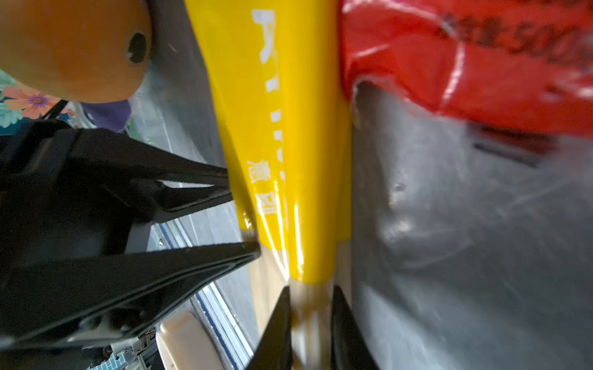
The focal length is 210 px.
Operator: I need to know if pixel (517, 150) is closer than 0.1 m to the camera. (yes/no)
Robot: yes
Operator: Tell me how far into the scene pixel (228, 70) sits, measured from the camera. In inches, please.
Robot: Approximately 3.2 in.
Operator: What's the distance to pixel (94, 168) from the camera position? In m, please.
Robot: Its depth is about 0.095 m.
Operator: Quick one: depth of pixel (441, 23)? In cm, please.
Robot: I'd say 4.9 cm.
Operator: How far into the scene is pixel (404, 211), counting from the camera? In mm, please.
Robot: Depth: 79 mm.
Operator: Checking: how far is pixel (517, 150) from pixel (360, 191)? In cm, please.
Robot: That's roughly 4.9 cm.
